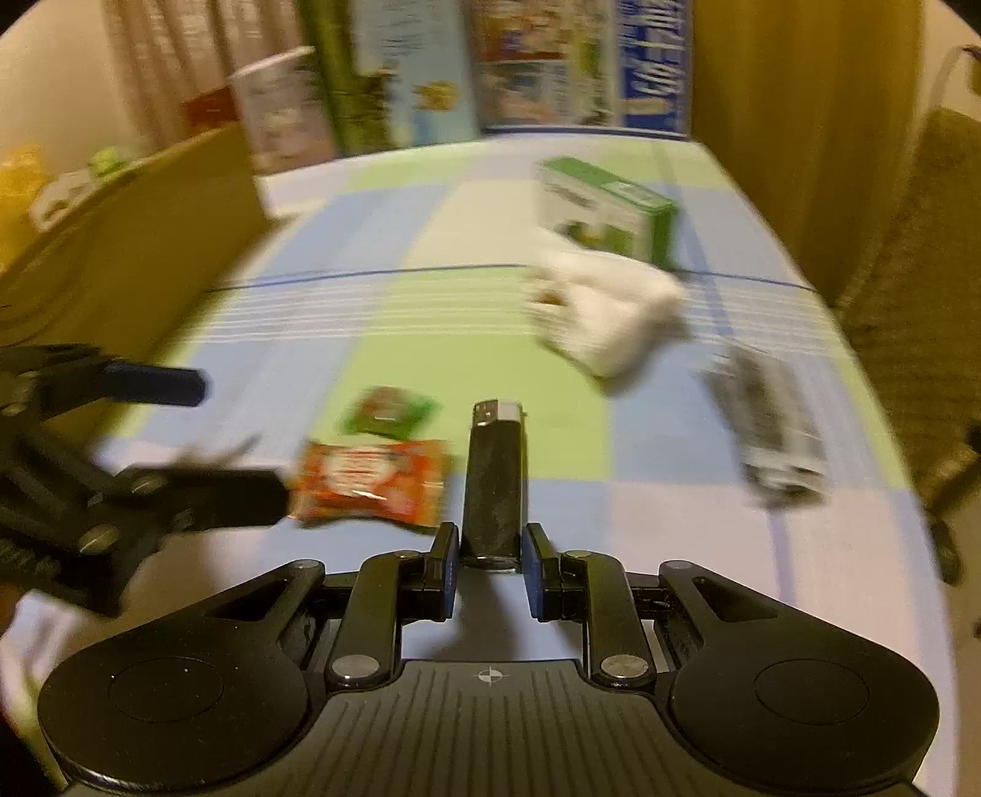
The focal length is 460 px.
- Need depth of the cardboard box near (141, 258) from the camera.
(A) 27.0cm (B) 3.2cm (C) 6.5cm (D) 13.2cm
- A
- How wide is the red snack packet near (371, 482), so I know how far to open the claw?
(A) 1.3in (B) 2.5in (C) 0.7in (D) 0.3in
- A
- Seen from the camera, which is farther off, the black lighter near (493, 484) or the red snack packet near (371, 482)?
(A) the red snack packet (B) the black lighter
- A
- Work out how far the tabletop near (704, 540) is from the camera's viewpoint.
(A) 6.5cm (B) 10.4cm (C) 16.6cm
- C
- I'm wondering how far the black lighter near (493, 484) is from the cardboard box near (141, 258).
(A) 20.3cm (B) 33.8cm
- B
